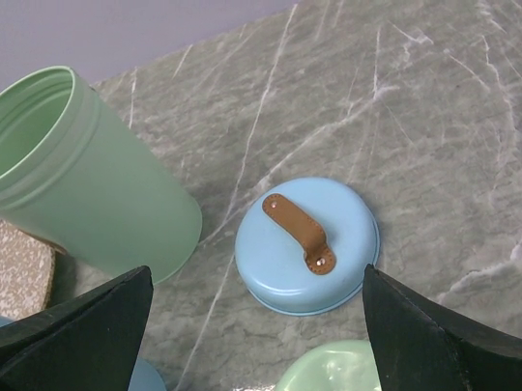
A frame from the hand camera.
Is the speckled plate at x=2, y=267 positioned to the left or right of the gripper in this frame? left
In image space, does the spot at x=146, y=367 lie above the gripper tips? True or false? false
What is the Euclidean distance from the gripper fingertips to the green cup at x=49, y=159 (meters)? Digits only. 0.153
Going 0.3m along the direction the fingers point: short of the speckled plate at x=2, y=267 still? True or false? false
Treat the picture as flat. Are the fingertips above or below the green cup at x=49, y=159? below
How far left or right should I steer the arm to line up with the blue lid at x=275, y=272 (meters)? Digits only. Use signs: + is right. +0.009
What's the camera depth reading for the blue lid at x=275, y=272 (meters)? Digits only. 0.269
